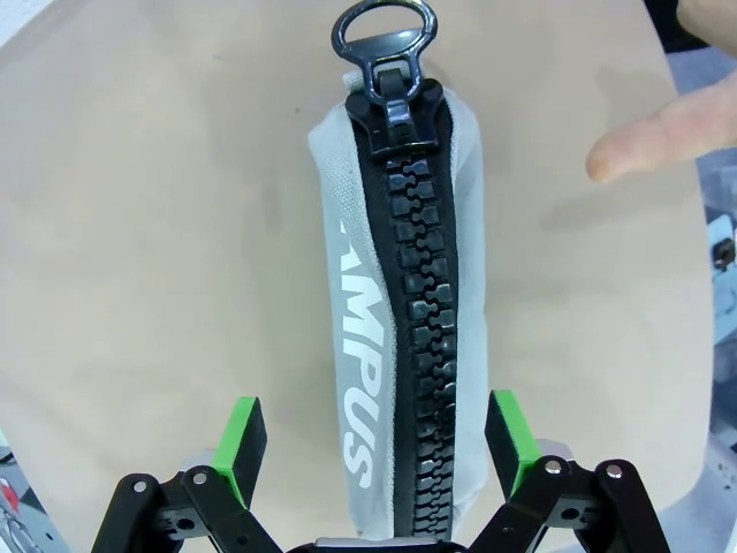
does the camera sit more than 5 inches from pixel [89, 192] yes
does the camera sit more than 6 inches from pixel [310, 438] yes
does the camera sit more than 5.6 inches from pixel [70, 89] yes
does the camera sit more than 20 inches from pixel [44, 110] no
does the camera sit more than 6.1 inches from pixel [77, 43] yes
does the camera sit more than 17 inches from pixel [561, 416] no
